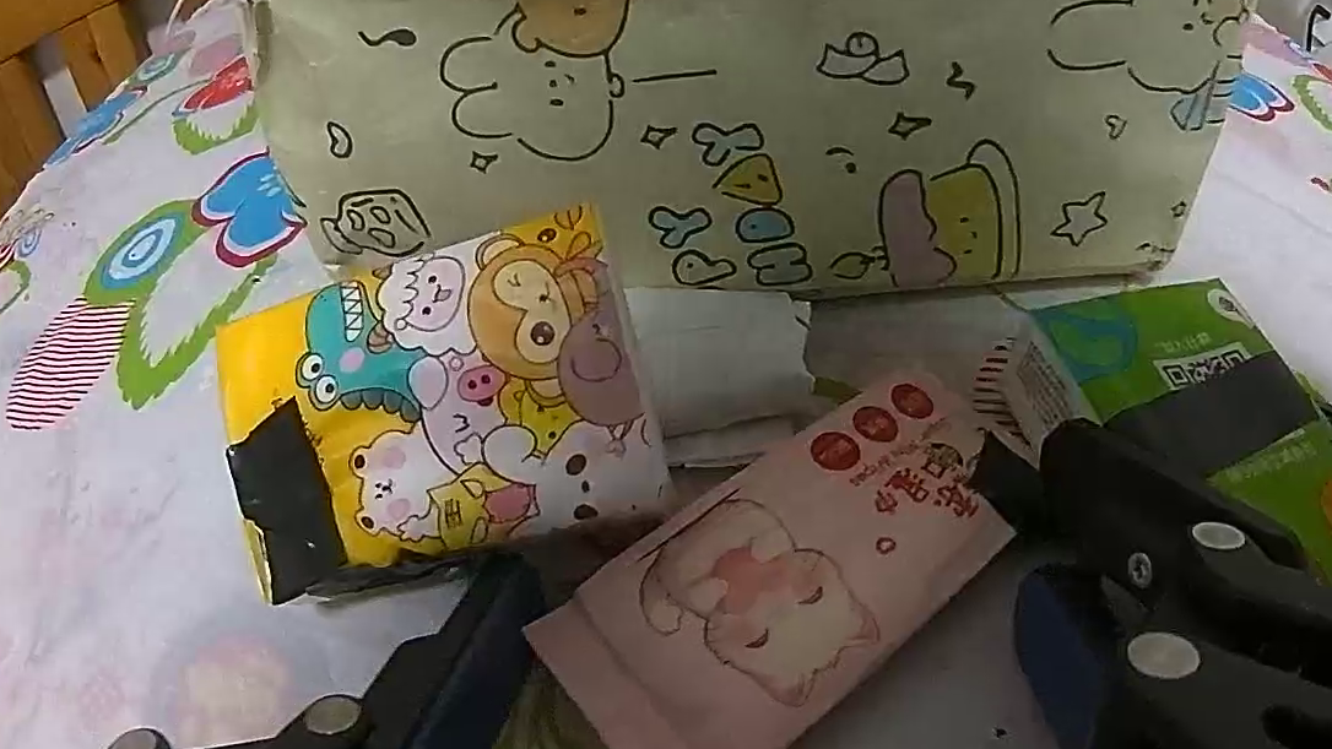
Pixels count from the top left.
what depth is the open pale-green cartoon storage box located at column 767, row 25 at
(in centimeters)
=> 11 centimeters
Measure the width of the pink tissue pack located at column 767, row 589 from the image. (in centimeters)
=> 4 centimeters
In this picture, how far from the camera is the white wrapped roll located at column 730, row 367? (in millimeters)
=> 137 millimeters
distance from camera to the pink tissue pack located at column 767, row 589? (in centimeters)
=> 11 centimeters
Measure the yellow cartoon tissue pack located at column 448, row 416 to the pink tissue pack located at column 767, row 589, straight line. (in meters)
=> 0.06 meters
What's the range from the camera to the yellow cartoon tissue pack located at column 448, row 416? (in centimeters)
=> 11 centimeters
